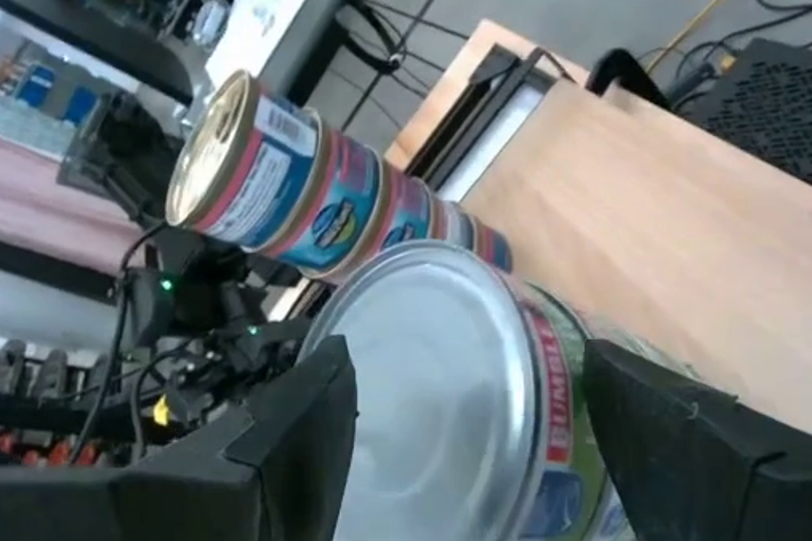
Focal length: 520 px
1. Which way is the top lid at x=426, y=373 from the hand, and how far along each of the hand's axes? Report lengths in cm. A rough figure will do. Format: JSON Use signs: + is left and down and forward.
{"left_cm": 1, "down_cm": 1, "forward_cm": 1}
